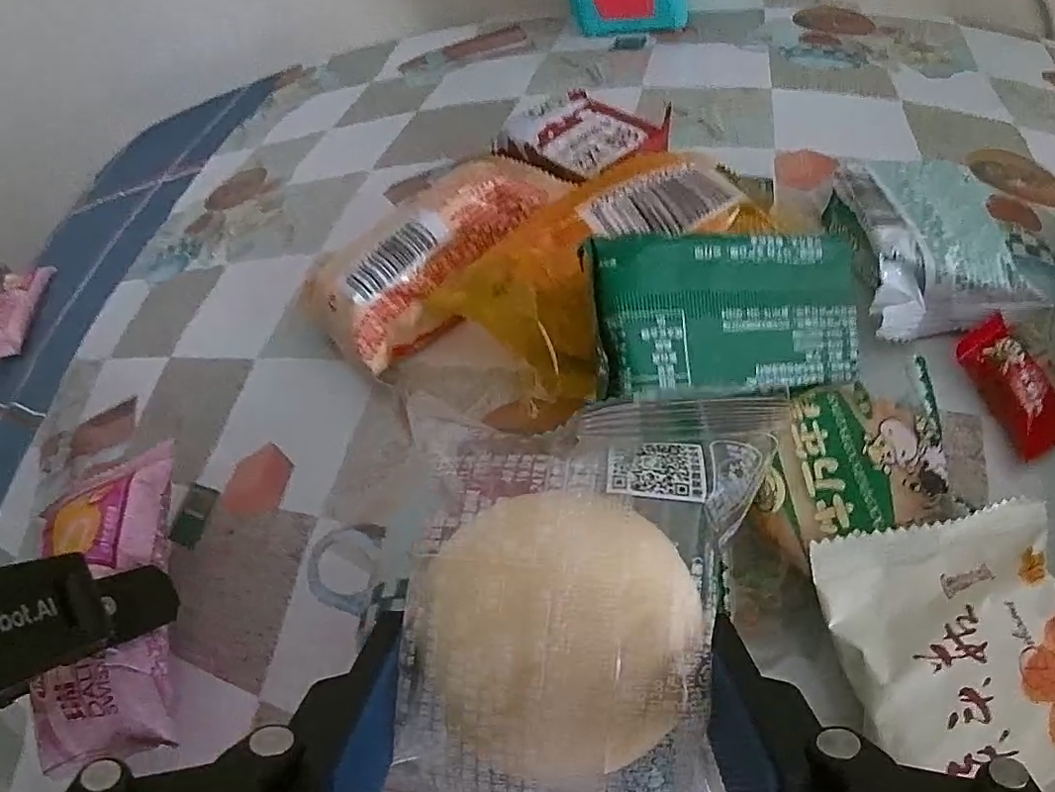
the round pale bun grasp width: 4.7 cm
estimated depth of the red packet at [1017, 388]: 13.3 cm
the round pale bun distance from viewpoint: 9.7 cm
